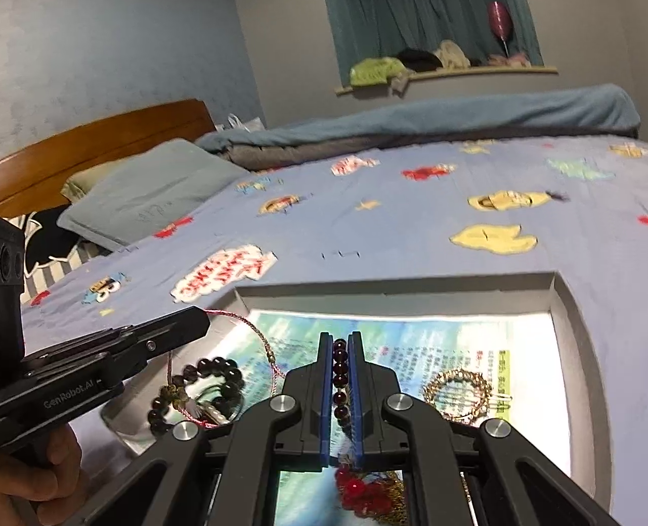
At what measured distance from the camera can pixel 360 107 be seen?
82.04 inches

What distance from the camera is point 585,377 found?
0.104 metres

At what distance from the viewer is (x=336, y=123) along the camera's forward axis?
3.647ft

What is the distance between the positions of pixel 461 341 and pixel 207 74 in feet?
7.354

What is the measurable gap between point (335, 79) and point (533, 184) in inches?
80.41

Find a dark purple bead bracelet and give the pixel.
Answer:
[340, 381]

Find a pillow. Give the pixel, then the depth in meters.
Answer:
[149, 194], 0.894 meters

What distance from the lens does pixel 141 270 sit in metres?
0.546

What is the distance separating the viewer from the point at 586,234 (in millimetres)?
252

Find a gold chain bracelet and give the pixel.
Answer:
(458, 391)

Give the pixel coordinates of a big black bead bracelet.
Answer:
(200, 391)

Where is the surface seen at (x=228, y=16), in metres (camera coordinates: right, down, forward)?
(-0.792, -1.975, 1.830)

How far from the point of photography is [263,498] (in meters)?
0.047

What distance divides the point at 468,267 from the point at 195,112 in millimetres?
1874

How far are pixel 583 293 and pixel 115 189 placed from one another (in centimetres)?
117.0

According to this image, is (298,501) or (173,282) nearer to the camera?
(298,501)

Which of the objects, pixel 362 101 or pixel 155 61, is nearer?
pixel 155 61

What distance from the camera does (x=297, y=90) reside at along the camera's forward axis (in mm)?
2170

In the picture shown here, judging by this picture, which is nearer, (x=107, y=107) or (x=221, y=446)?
(x=221, y=446)

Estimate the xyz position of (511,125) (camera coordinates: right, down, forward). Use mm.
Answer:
(605, -453, 808)

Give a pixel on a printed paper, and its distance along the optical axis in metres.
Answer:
(417, 341), 0.209 metres

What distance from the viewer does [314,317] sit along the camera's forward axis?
10.84 inches
